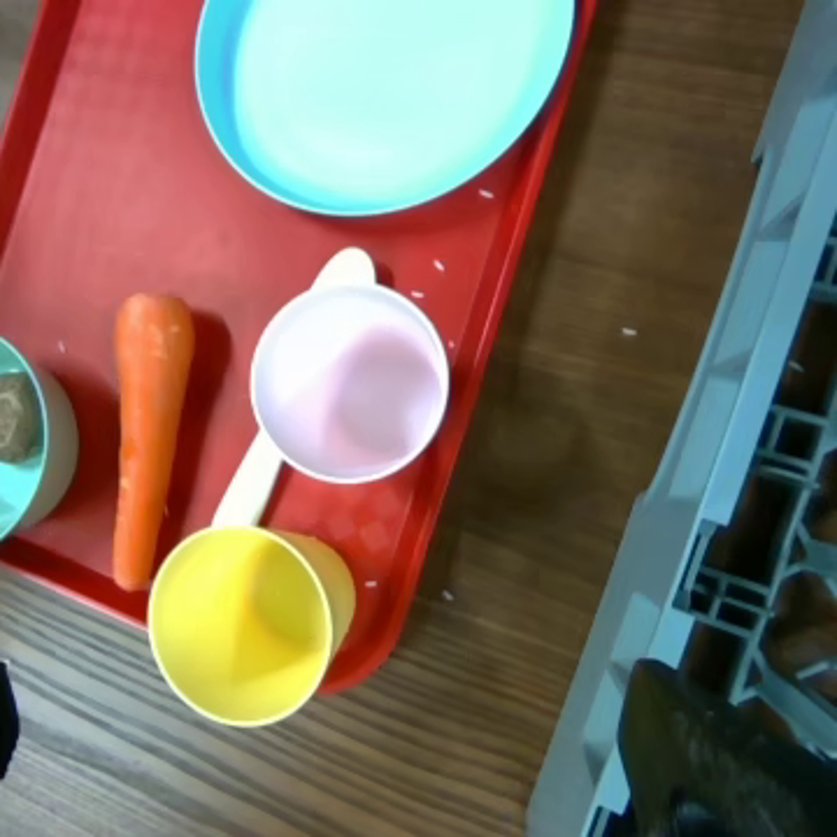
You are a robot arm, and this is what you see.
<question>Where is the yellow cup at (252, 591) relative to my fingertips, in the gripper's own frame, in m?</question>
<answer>Go 0.028 m to the left, 0.150 m down and 0.216 m forward.</answer>
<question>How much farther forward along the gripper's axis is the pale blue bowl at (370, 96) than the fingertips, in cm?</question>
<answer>Still 33.6 cm.</answer>
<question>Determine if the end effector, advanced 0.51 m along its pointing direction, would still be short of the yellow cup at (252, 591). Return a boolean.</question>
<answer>false</answer>
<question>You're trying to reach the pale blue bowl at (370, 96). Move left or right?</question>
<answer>It's right for the pale blue bowl at (370, 96).</answer>
